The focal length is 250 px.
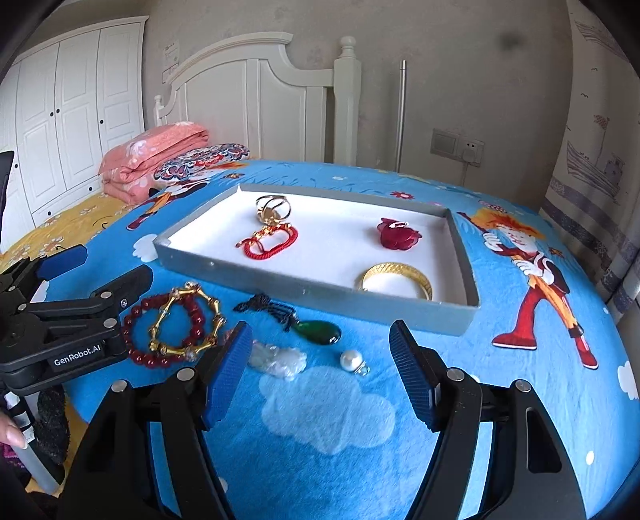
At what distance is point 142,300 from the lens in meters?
0.173

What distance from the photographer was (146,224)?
30.9 cm

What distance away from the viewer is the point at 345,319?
17.8cm

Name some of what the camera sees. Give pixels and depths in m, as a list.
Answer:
- tray (311, 286): 0.167 m
- pearl (349, 359): 0.140 m

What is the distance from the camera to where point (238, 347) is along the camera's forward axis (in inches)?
3.73

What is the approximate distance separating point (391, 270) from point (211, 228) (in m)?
0.211

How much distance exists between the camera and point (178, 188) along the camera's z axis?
41.8 centimetres

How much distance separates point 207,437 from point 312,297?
4.65 inches

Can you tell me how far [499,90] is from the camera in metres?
0.456

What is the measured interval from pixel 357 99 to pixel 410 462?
0.904 meters

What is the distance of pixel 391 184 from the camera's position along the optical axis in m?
0.430

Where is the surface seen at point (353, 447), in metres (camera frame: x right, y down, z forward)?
(0.017, 0.097, 0.104)

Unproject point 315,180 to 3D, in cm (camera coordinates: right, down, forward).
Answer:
(-1.2, -15.4, 43.3)

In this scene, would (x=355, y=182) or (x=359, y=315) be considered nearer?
(x=359, y=315)

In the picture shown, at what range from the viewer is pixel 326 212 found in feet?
0.995

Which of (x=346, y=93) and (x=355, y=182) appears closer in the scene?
(x=355, y=182)

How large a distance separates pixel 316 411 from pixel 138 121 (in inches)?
96.07

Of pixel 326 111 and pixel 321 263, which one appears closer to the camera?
pixel 321 263
